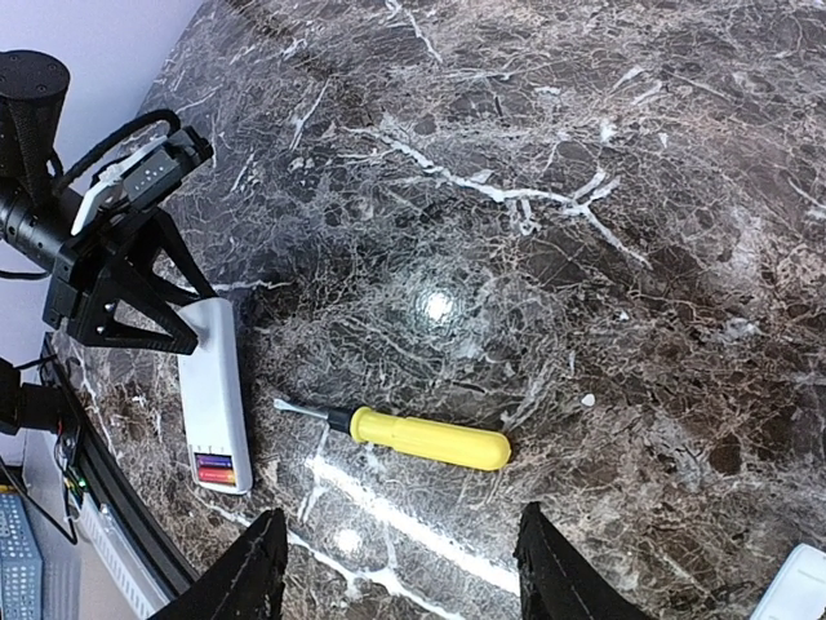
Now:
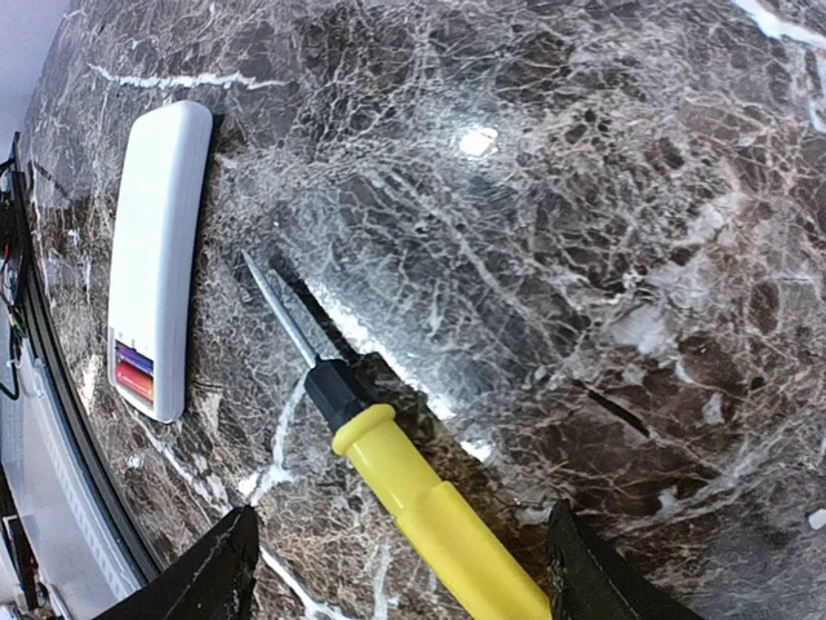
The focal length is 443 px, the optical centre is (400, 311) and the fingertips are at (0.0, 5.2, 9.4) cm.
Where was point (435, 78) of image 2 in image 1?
[362, 269]
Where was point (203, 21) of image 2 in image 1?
[227, 249]
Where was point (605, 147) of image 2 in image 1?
[436, 280]
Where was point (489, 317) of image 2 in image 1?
[405, 366]
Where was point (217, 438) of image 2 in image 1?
[277, 488]
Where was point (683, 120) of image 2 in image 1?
[465, 257]
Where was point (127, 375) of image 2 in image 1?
[208, 472]
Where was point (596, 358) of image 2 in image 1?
[451, 367]
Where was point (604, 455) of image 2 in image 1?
[468, 408]
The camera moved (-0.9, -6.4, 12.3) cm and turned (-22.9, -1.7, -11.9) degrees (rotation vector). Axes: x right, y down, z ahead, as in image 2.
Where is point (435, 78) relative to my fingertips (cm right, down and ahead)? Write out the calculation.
In image 1: (362, 269)
Lens distortion: too large to triangulate
Estimated depth: about 11.0 cm
Right of the camera: about 1.0 cm
Down from the camera: about -6.4 cm
From the fingertips = (right, down, depth) - fingertips = (1.0, -6.4, 11.0) - (0.0, 5.2, 9.4) = (1.0, -11.6, 1.6) cm
Between the fingers? no
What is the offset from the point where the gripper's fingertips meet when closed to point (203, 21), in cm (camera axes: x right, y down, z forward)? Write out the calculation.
In image 1: (227, 249)
Lens distortion: too large to triangulate
Estimated depth: about 17.1 cm
Right of the camera: about -9.7 cm
Down from the camera: about -14.3 cm
From the fingertips = (right, down, depth) - fingertips = (-9.7, -14.3, 17.1) - (0.0, 5.2, 9.4) = (-9.7, -19.5, 7.7) cm
Between the fingers? no
